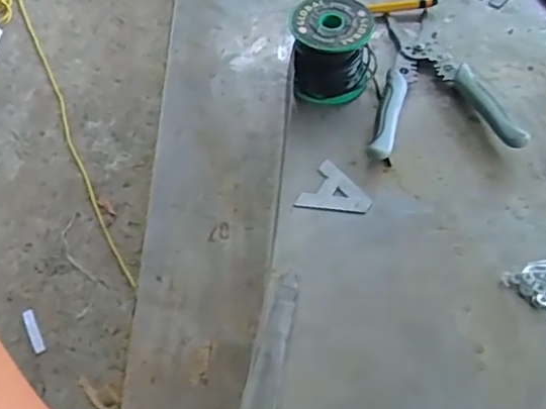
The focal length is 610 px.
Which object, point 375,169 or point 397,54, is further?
point 397,54

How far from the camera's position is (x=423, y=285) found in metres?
0.438

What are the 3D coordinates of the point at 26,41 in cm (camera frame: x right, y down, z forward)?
(-70.8, -46.8, 175.5)

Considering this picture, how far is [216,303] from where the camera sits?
1.434 ft

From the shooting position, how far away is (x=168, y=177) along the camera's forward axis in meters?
0.506

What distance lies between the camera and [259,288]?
0.444 m

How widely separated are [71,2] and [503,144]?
5.439 ft

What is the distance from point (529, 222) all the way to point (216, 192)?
24.9 centimetres

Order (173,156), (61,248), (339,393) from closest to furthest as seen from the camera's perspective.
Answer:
(339,393)
(173,156)
(61,248)

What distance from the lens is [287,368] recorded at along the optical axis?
409 millimetres

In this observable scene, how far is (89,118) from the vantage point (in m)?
1.579

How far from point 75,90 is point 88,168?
0.919ft

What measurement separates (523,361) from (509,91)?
26.0cm

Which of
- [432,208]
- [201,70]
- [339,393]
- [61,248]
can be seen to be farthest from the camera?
[61,248]

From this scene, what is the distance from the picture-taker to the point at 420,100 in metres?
0.550

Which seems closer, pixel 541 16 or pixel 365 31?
pixel 365 31

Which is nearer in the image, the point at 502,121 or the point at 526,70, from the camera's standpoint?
the point at 502,121

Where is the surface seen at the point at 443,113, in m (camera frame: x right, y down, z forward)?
(0.153, -0.082, 0.541)

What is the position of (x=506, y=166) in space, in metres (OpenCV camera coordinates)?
(0.195, -0.032, 0.504)

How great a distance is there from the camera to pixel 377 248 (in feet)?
1.511

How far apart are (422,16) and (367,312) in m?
0.339

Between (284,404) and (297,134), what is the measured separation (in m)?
0.236

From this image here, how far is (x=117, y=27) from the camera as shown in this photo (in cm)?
178.4
